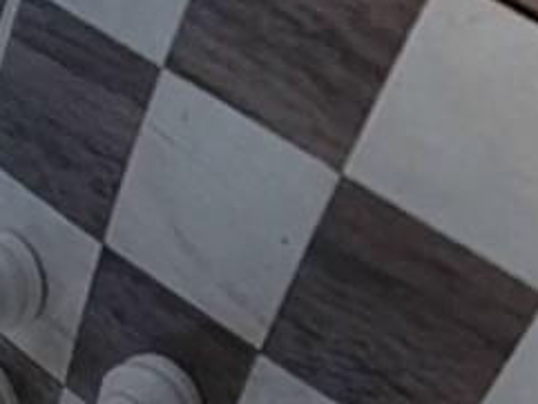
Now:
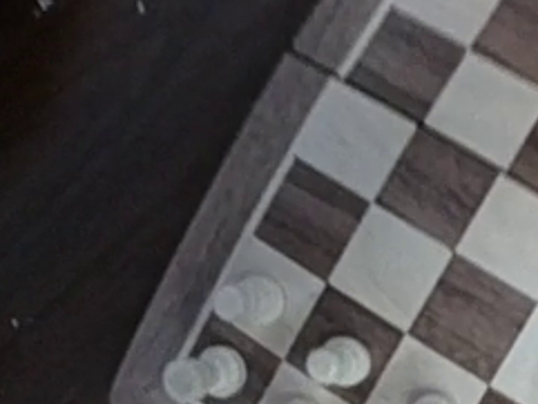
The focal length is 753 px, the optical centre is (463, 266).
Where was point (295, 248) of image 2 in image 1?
[44, 176]
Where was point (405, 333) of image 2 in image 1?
[257, 352]
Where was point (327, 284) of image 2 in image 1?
[103, 247]
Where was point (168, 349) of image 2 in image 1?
out of view
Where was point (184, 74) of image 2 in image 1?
out of view
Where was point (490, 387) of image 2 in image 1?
out of view
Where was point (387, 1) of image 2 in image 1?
out of view
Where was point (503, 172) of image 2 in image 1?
out of view
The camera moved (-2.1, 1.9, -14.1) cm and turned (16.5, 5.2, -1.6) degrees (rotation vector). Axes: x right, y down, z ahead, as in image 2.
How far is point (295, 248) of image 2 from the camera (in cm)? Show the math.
In image 1: (44, 176)
Lens distortion: too large to triangulate
Depth ≈ 24.1 cm
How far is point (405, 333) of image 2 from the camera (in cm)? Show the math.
In image 1: (257, 352)
Lens distortion: too large to triangulate
Depth ≈ 23.5 cm
